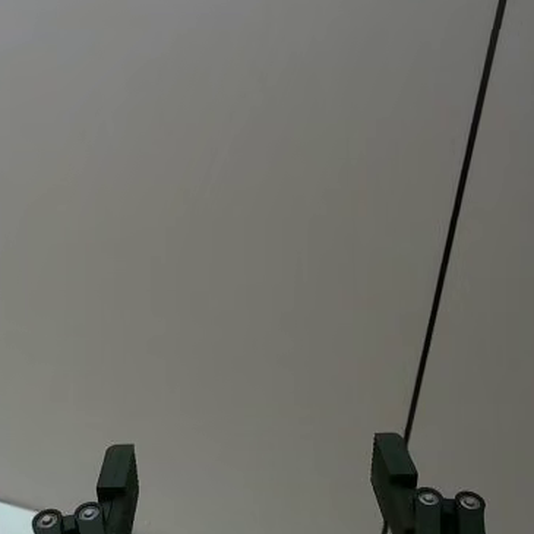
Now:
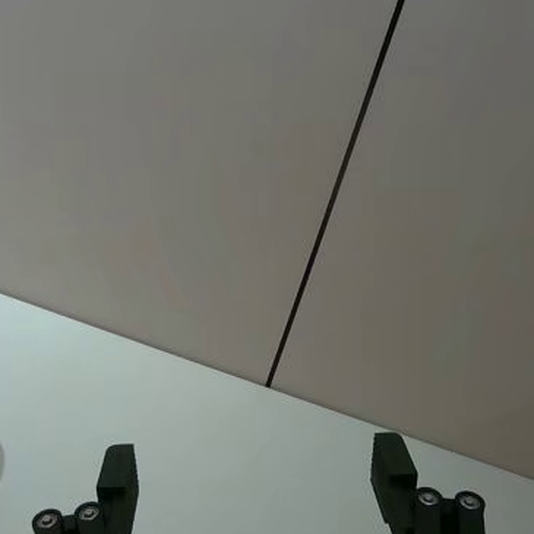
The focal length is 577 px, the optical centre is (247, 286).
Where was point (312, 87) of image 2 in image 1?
[376, 278]
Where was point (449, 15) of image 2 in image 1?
[511, 194]
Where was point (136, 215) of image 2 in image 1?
[199, 424]
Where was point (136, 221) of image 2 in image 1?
[200, 430]
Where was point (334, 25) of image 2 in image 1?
[391, 216]
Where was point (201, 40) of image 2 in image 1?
[255, 244]
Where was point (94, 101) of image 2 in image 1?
[149, 313]
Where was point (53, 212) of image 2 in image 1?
[110, 428]
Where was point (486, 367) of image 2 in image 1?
out of view
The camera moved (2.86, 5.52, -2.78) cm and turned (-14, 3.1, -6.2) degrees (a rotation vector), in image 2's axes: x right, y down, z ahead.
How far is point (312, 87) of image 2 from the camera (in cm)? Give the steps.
Match in image 1: (376, 278)
Lens distortion: small
With the camera's turn undone = (376, 278) rotated by (14, -3.1, 6.2) degrees = (355, 148)
Disparity in y = 148 − 87 = 61 px
Pixels from centre = 148 − 286 = -138 px
Depth = (focal length × move down − pixels from centre × move ahead) ÷ disparity = (577 × 5.52 − (-138) × (-2.78)) ÷ 61 = (3185.04 − 383.64) ÷ 61 = 2801.4 ÷ 61 = 45.9 cm
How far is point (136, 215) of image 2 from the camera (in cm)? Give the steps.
Match in image 1: (199, 424)
Lens distortion: small
With the camera's turn undone = (199, 424) rotated by (14, -3.1, 6.2) degrees = (162, 274)
Disparity in y = 274 − 215 = 59 px
Pixels from centre = 274 − 286 = -12 px
Depth = (focal length × move down − pixels from centre × move ahead) ÷ disparity = (577 × 5.52 − (-12) × (-2.78)) ÷ 59 = (3185.04 − 33.36) ÷ 59 = 3151.68 ÷ 59 = 53.4 cm
